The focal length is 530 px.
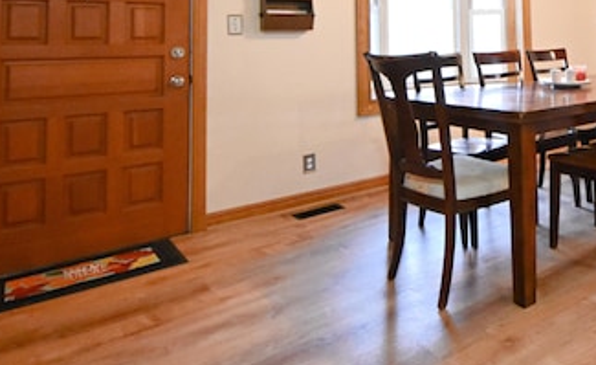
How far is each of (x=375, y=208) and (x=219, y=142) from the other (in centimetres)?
107

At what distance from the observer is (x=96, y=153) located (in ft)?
10.0

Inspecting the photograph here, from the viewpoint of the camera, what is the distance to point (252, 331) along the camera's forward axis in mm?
2138

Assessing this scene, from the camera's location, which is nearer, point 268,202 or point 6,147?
point 6,147

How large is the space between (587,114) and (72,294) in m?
2.39

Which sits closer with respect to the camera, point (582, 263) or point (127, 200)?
point (582, 263)

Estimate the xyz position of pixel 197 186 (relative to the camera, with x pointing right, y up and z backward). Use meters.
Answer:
(-0.55, -0.01, -3.31)

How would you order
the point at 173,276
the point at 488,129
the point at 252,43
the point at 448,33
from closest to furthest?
the point at 488,129 → the point at 173,276 → the point at 252,43 → the point at 448,33

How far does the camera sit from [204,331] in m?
2.18

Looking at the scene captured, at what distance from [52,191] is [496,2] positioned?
3963 mm

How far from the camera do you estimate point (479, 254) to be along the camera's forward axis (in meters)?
2.61

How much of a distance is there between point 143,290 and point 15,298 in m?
0.53

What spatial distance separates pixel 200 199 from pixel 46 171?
77cm

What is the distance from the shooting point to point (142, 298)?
2530 millimetres

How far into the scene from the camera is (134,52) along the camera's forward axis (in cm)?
303

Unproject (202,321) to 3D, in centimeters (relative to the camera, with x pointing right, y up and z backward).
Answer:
(-34, -53, -226)

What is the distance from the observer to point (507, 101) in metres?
2.18

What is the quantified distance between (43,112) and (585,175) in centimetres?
266

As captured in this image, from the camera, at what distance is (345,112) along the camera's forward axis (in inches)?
149

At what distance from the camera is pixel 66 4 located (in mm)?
2871

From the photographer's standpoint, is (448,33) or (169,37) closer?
(169,37)

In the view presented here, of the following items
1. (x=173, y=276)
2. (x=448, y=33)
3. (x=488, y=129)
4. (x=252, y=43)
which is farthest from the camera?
(x=448, y=33)

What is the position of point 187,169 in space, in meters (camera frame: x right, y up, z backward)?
(-0.60, 0.09, -3.29)
